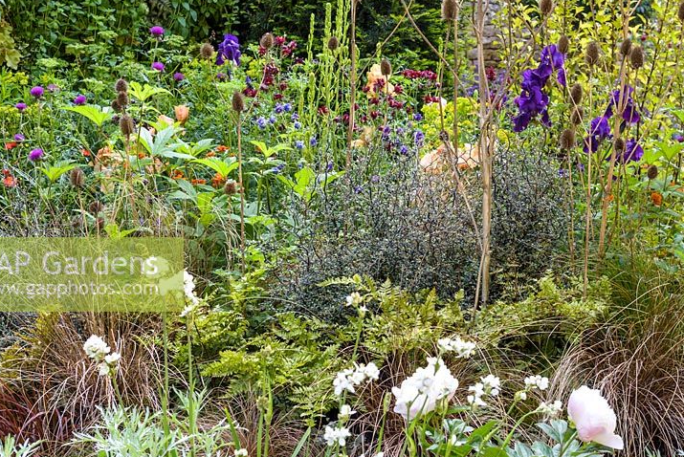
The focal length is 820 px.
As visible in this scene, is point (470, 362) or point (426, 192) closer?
point (470, 362)

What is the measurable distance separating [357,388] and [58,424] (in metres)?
0.82

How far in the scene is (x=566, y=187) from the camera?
304 centimetres

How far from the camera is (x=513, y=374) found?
2315 mm

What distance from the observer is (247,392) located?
2306 millimetres

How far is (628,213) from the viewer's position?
2868mm

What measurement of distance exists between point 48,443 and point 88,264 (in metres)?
0.70

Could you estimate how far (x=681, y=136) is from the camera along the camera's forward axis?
356cm

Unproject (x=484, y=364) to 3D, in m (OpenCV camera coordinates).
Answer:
(0.41, 0.39, 2.38)

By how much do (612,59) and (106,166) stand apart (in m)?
2.05

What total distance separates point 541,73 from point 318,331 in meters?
1.18

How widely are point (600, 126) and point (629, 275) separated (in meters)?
0.54

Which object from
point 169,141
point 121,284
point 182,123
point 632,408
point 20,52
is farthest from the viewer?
point 20,52

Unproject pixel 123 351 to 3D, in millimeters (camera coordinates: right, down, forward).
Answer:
(-642, 362, 2422)

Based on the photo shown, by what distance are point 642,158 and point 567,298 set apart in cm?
83

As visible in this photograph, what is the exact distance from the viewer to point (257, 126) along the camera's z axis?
3.96m

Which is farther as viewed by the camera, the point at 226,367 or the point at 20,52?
the point at 20,52

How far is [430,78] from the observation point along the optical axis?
4.54 m

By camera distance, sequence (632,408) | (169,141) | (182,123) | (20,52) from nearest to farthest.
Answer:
(632,408) → (169,141) → (182,123) → (20,52)

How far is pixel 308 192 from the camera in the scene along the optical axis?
309 cm

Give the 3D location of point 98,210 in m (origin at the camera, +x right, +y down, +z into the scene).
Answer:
(-0.81, -0.06, 2.73)

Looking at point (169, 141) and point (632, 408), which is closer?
point (632, 408)

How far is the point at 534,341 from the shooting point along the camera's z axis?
2.56 meters
